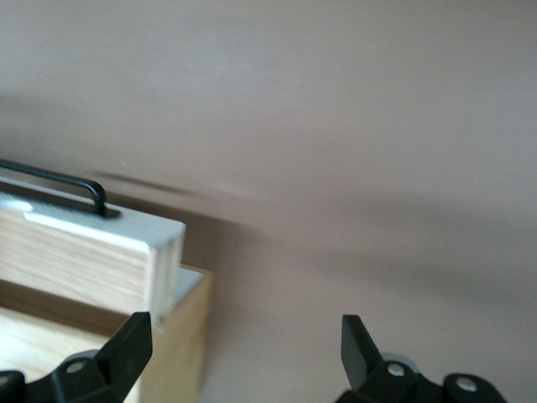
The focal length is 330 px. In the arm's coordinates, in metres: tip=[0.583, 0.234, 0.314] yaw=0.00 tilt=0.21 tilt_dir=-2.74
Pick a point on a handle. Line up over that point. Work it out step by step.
Handle: at (97, 192)
Where the gripper would land: (302, 202)
Gap right in the picture ~ -0.208 m
Gap up in the picture ~ 0.035 m
Picture right, in the arm's axes = (cos(yaw), sin(yaw)) = (cos(0.00), sin(0.00)) = (1.000, 0.000)
Picture up, in the arm's axes = (-sin(yaw), cos(yaw)) = (0.000, 1.000)
Move = gap right * picture right + gap up * picture up = -0.208 * (1.000, 0.000) + 0.035 * (0.000, 1.000) = (-0.208, 0.035) m
Goal = tip + move = (0.583, 0.234) + (-0.208, 0.035) = (0.375, 0.269) m
Distance to move = sqrt((-0.208)**2 + 0.035**2) = 0.211 m
Already lined up (within 0.02 m)? 0.211 >= 0.02, so no
